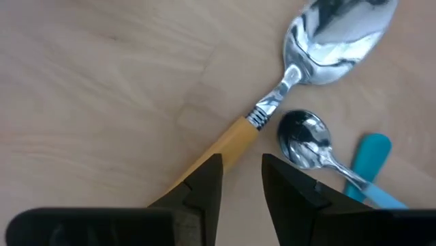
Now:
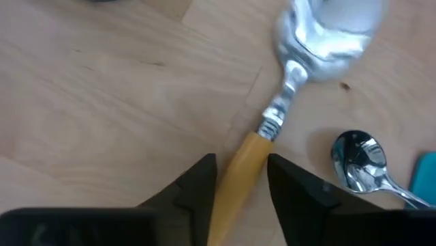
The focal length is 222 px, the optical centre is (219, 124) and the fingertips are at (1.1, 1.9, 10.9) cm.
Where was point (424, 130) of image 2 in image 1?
[368, 114]
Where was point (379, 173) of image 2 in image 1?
[322, 151]
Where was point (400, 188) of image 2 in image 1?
[342, 166]
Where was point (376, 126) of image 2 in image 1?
[325, 107]
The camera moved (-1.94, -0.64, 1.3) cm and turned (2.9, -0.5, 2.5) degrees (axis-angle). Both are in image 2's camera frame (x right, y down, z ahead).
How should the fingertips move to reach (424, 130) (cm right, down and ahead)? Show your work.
Match in image 1: (368, 114)
Lens distortion: small
Without the rotation = (368, 114) rotated by (-2.9, 0.5, -2.5) degrees = (370, 119)
Disparity in x = 370 - 424 = -54 px
Pixels from centre = 370 - 219 = 151 px
Depth = (focal length × move right - pixels from centre × move ahead) / disparity = (222 × (-1.94) - 151 × 1.3) / (-54) = (-430.68 - 196.3) / (-54) = -626.98 / (-54) = 11.6 cm
Right of the camera ≈ 10.9 cm
Down from the camera ≈ 0.3 cm
From the fingertips = (right, down, depth) - fingertips = (10.9, 0.3, 11.6) - (1.1, 1.9, 10.9) = (9.8, -1.6, 0.7) cm
Between the fingers? no
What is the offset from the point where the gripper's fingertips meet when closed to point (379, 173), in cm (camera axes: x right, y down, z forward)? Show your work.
Match in image 1: (322, 151)
Lens distortion: small
Without the rotation = (322, 151) rotated by (-2.9, 0.5, -2.5) degrees = (326, 158)
Disparity in x = 326 - 379 = -53 px
Pixels from centre = 326 - 219 = 107 px
Depth = (focal length × move right - pixels from centre × move ahead) / disparity = (222 × (-1.94) - 107 × 1.3) / (-53) = (-430.68 - 139.1) / (-53) = -569.78 / (-53) = 10.8 cm
Right of the camera = (x - centre x) × depth / focal length = (379 - 219) × 10.8 / 222 = 7.8 cm
Down from the camera = (y - centre y) × depth / focal length = (173 - 124) × 10.8 / 222 = 2.4 cm
From the fingertips = (right, down, depth) - fingertips = (7.8, 2.4, 10.8) - (1.1, 1.9, 10.9) = (6.7, 0.5, -0.1) cm
Between the fingers? no
